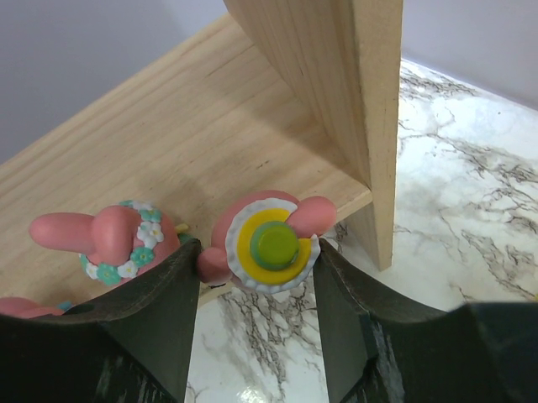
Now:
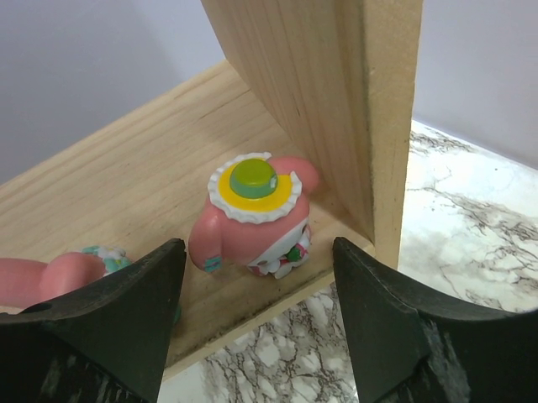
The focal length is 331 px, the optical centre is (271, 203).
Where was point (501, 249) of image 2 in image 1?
[497, 191]
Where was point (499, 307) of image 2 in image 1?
[492, 244]
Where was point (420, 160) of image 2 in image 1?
[424, 106]
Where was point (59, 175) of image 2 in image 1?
[79, 137]
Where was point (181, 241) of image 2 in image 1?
on the gripper
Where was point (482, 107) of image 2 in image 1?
[488, 49]
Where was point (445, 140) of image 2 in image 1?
[449, 84]
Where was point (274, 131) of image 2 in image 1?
[279, 86]
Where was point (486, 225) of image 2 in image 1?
[485, 169]
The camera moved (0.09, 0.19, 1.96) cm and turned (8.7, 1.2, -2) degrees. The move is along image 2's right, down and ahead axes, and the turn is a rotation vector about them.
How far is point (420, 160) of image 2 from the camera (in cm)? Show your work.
Same point in image 1: (424, 106)
Lens distortion: small
Without the rotation = (424, 106) rotated by (-8.7, -1.2, 2) degrees = (413, 164)
Shift in x = 413 − 420 = -7 px, too small to triangulate
Depth by eye ≈ 41.4 cm
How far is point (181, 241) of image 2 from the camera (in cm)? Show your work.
Same point in image 1: it moves with the camera, so can't triangulate
Depth by eye ≈ 14.7 cm
